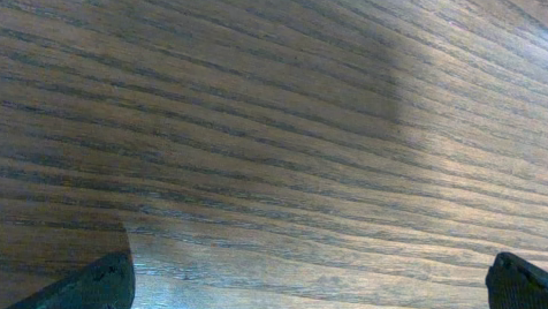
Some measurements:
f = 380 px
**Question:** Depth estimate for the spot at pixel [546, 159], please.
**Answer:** 16.6 centimeters

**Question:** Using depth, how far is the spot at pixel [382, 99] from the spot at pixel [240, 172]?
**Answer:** 5.6 centimeters

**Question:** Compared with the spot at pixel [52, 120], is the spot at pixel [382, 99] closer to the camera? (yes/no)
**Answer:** no

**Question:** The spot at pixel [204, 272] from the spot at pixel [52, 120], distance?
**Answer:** 5.6 centimeters

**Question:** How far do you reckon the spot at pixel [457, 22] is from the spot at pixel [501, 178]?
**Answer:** 7.0 centimeters

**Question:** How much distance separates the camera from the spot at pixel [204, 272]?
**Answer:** 11.0 centimeters

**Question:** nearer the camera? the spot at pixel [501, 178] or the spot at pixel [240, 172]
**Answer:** the spot at pixel [240, 172]

